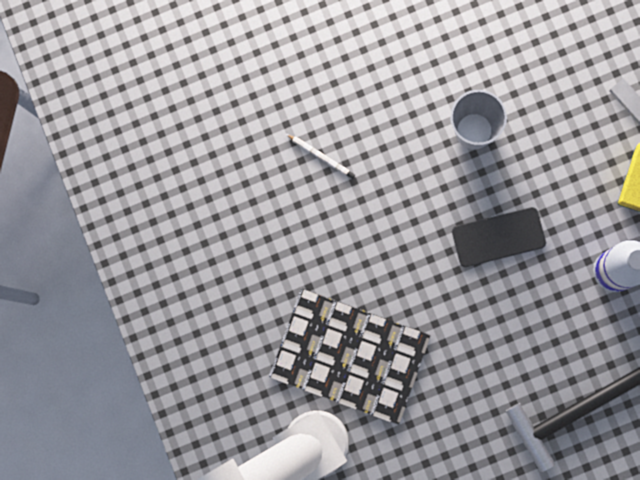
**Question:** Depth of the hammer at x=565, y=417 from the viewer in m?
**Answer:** 1.85 m

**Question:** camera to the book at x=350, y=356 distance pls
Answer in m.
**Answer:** 1.90 m

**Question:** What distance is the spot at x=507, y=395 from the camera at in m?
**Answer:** 1.89 m

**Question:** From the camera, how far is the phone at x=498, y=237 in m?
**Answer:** 1.91 m

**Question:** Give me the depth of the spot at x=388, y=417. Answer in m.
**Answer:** 1.89 m

